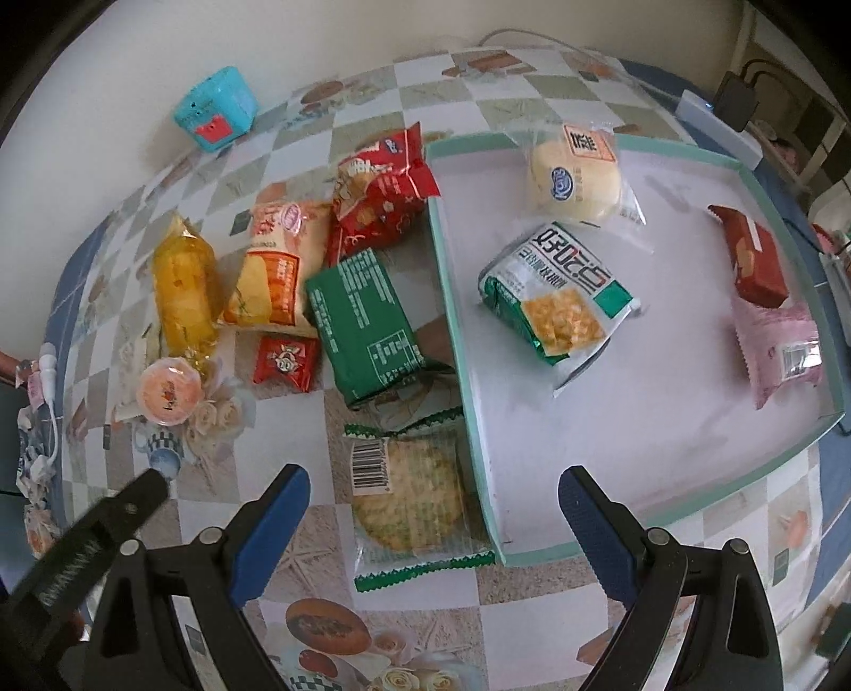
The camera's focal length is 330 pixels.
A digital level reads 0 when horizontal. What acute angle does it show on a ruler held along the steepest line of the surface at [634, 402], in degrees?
1
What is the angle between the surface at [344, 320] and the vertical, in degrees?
88
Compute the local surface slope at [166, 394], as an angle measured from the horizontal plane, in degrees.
65
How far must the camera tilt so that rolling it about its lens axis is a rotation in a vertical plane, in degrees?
69
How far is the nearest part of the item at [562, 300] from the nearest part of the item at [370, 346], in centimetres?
3.2
